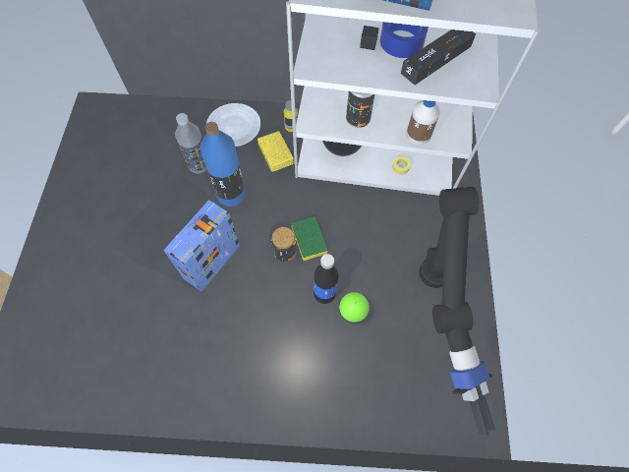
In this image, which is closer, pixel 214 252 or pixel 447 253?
pixel 447 253

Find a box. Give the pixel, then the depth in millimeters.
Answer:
[203,245], 1131 millimeters

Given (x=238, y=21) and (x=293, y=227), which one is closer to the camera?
(x=293, y=227)

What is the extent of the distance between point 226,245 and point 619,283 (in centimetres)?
191.8

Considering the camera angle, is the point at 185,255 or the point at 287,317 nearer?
the point at 185,255

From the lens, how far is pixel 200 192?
1407 millimetres

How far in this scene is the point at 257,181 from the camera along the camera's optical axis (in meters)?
1.424

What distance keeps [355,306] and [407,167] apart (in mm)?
473

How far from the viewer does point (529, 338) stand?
6.832 feet

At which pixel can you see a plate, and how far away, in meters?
(237, 122), 1.515 meters

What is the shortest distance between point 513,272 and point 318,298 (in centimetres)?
134.8

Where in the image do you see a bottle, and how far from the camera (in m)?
(423, 122), 1.149 m

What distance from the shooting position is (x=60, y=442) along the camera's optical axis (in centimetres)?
64.1

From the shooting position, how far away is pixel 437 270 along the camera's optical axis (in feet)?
3.892

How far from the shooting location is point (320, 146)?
1.461 metres

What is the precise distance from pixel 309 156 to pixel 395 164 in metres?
0.263

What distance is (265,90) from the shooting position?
1.923 m

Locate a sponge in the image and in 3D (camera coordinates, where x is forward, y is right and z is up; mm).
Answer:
(309, 238), at (1314, -15, -7)

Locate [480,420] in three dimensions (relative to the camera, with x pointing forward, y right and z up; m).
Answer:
(1.016, 0.357, -0.397)

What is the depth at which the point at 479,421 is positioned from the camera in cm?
101.9

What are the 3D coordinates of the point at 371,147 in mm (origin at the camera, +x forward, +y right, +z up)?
(1459, 178, 272)
